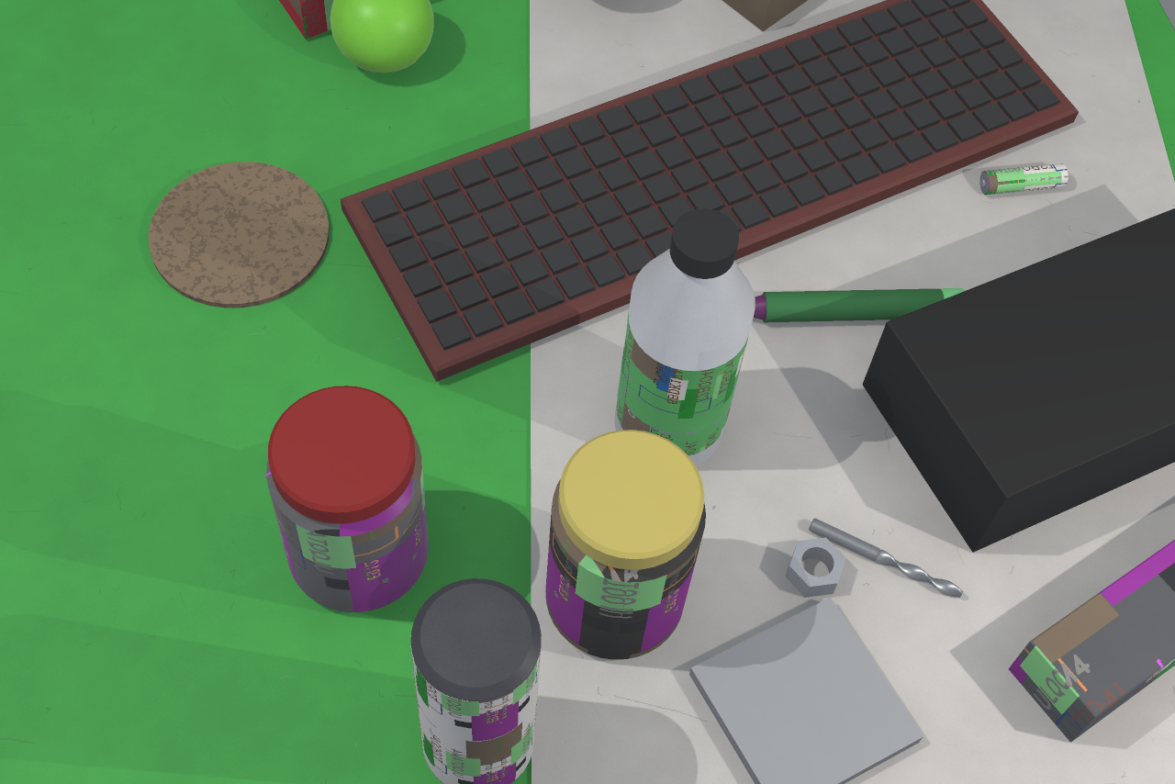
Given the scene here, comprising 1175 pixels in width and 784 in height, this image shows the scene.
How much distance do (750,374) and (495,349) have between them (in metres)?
0.141

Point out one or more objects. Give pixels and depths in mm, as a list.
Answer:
- coaster (239,234): 888 mm
- nut (821,554): 797 mm

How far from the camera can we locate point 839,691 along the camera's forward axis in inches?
29.83

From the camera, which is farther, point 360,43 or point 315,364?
point 360,43

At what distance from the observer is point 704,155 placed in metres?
0.921

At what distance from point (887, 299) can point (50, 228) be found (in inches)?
18.76

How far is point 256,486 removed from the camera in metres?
0.811

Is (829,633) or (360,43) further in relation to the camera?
(360,43)

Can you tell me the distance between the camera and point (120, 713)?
2.441 ft

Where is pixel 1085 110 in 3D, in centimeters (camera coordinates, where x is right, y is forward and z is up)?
(31.2, 97.5, 17.6)

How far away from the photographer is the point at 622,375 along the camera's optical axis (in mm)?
790

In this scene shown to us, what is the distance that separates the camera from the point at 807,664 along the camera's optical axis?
2.507ft

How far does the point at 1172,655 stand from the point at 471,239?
1.399ft

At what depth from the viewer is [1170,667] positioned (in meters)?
0.779

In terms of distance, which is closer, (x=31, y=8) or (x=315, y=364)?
(x=315, y=364)

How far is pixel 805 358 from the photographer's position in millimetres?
868

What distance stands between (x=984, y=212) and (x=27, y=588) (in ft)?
1.888

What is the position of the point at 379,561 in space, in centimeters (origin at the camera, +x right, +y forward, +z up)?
(-9.7, 72.9, -7.9)
